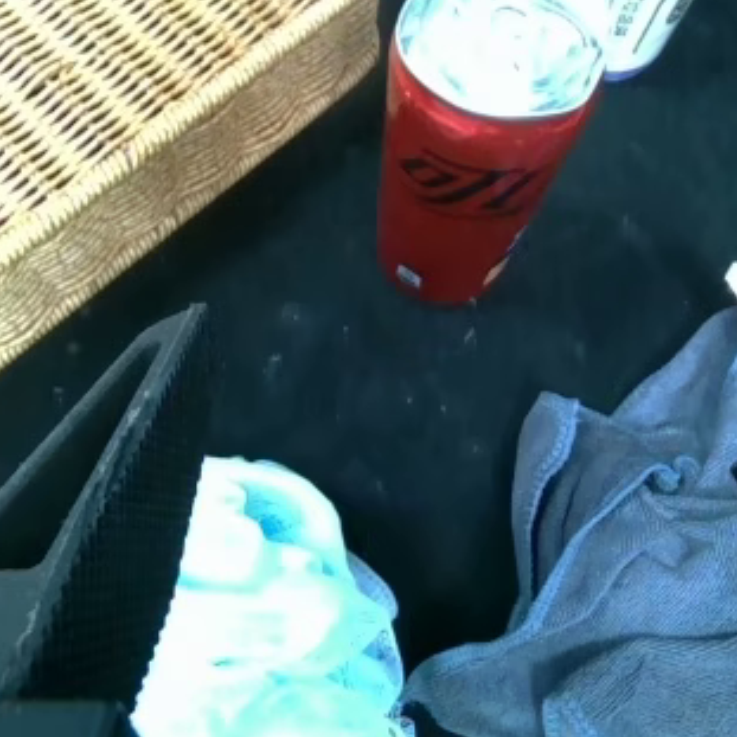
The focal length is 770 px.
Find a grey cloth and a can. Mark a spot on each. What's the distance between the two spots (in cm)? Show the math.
Grey cloth: pixel (655, 655), depth ≈ 26.4 cm
Can: pixel (496, 53), depth ≈ 19.0 cm
Difference in the image plane ≈ 19.0 cm
Depth difference = 26.4 - 19.0 = 7.4 cm
Distance = √(difference in the image plane² + depth difference²) = √(19.0² + 7.4²) = 20.4 cm
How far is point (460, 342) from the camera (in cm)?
31.9
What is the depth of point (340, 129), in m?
0.339
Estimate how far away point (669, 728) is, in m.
0.266
